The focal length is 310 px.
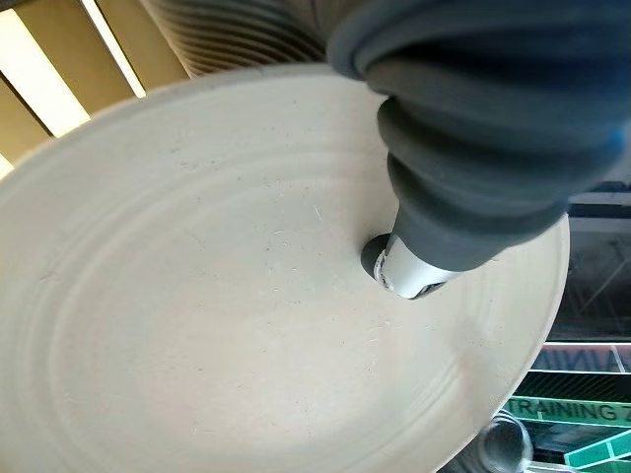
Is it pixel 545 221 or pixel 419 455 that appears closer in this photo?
pixel 545 221

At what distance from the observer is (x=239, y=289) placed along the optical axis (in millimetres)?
116

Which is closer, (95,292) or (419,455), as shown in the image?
(95,292)

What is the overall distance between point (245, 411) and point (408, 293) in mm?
94

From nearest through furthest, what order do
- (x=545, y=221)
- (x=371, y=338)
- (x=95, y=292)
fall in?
1. (x=545, y=221)
2. (x=95, y=292)
3. (x=371, y=338)

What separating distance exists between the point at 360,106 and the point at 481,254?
51 mm

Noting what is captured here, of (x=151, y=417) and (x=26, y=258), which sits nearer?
(x=26, y=258)

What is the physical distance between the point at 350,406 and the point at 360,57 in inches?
6.12

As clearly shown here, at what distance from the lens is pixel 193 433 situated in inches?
5.23

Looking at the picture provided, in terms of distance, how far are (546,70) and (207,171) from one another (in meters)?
0.078

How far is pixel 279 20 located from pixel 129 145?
4.6 centimetres

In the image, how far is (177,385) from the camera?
4.87 inches

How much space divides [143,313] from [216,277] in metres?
0.027

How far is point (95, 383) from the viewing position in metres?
0.108

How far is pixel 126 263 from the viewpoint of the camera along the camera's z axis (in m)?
0.095

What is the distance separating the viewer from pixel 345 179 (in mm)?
102

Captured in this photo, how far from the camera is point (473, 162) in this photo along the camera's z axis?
0.054 meters

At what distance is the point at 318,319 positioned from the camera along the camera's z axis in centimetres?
13.4

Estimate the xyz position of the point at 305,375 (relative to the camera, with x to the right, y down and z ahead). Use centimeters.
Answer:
(-0.8, 5.8, 14.7)

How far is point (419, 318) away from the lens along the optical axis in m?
0.144

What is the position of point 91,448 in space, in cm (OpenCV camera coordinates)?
(-8.3, 7.0, 11.1)

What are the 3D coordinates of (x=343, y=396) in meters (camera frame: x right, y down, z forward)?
(0.011, 0.073, 0.157)

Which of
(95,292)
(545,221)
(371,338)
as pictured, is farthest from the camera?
(371,338)
